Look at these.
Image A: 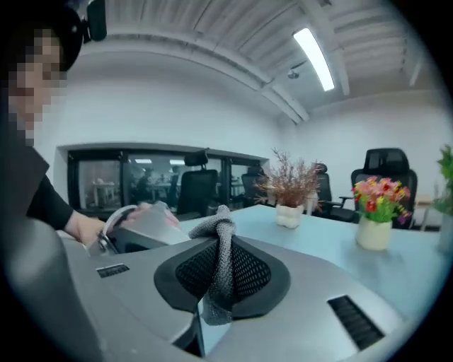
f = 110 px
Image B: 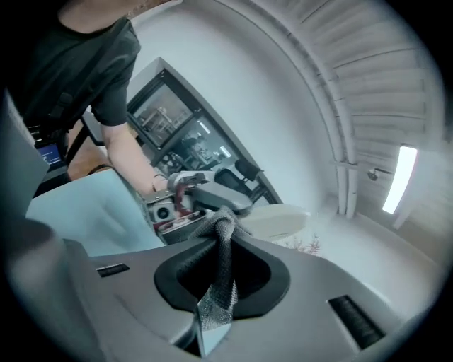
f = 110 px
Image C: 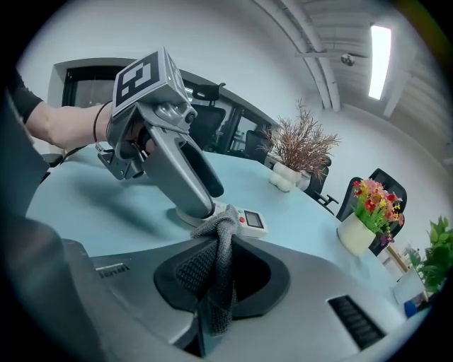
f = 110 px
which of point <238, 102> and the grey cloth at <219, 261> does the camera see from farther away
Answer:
Looks like point <238, 102>.
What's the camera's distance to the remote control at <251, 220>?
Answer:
Maybe 16 centimeters.
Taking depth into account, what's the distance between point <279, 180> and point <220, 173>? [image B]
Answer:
Around 121 centimeters.
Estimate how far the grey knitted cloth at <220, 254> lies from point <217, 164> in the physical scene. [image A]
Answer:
Around 219 centimeters, point to point.
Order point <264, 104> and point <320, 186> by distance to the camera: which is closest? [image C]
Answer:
point <320, 186>
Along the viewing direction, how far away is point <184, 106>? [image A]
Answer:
Its depth is about 143 centimeters.
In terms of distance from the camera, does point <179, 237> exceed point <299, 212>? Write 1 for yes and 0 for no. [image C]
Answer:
0
